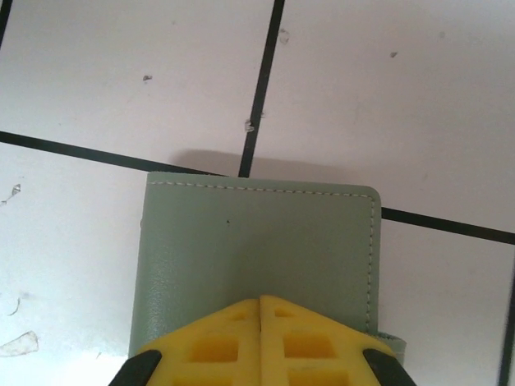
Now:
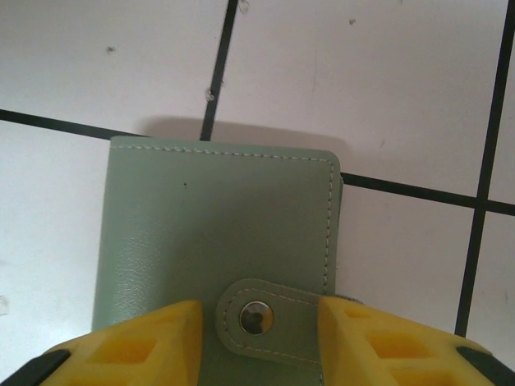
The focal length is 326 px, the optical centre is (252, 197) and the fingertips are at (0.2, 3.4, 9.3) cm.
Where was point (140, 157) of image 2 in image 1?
[180, 193]
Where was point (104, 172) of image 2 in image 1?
[141, 205]
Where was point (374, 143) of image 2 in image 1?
[417, 177]
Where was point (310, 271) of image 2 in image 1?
[352, 307]
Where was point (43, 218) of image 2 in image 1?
[76, 251]
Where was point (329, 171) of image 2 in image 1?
[370, 206]
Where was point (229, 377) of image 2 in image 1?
out of view
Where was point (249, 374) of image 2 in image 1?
out of view
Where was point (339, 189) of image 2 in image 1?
[379, 224]
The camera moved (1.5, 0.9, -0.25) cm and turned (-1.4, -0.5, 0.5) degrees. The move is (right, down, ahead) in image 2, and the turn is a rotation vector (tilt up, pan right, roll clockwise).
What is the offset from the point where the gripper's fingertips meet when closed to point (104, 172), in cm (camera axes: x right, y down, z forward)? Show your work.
Match in image 1: (141, 205)
Lens distortion: small
Corrected for the turn = (141, 205) rotated by (1.4, 0.5, -0.5) degrees = (144, 198)
Shift in x = 144 - 104 = 40 px
Pixels from centre = 144 - 252 = -108 px
Depth = (focal length * move right - pixels from centre * move ahead) / shift = (326 * 1.5 - (-108) * (-0.25)) / 40 = (489 - 27) / 40 = 462 / 40 = 11.6 cm
Right of the camera = (x - centre x) * depth / focal length = (104 - 252) * 11.6 / 326 = -5.3 cm
Down from the camera = (y - centre y) * depth / focal length = (172 - 197) * 11.6 / 326 = -0.9 cm
From the fingertips = (right, down, depth) - fingertips = (-5.3, -0.9, 11.6) - (0.2, 3.4, 9.3) = (-5.5, -4.3, 2.3) cm
Between the fingers? no
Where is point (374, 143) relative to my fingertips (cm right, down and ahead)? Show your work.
Match in image 1: (417, 177)
Lens distortion: small
Corrected for the turn = (417, 177) rotated by (1.4, 0.5, -0.5) degrees = (421, 167)
Shift in x = 421 - 374 = 47 px
Pixels from centre = 421 - 252 = 169 px
Depth = (focal length * move right - pixels from centre * move ahead) / shift = (326 * 1.5 - 169 * (-0.25)) / 47 = (489 - (-42.25)) / 47 = 531.25 / 47 = 11.3 cm
Right of the camera = (x - centre x) * depth / focal length = (374 - 252) * 11.3 / 326 = 4.2 cm
Down from the camera = (y - centre y) * depth / focal length = (143 - 197) * 11.3 / 326 = -1.9 cm
From the fingertips = (right, down, depth) - fingertips = (4.2, -1.9, 11.3) - (0.2, 3.4, 9.3) = (4.0, -5.3, 2.0) cm
Between the fingers? no
